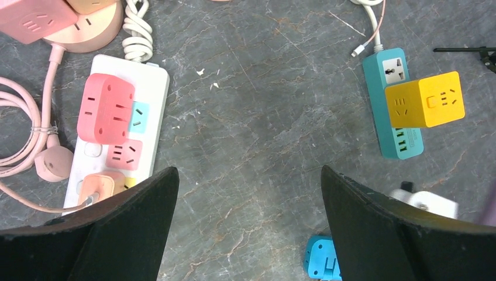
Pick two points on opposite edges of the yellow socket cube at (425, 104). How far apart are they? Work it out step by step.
Real size ≈ 5.9 cm
Edges: (420, 79), (431, 126)
Size in pixels = √((431 - 420)² + (126 - 79)²) = 48 px
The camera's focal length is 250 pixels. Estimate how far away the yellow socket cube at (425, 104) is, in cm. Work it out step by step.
Depth = focal length × real size / size in pixels = 250 × 5.9 / 48 = 30.7 cm
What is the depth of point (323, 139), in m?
0.36
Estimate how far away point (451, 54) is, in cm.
42.4
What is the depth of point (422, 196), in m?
0.40
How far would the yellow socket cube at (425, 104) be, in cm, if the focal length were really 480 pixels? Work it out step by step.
Depth = focal length × real size / size in pixels = 480 × 5.9 / 48 = 59.0 cm
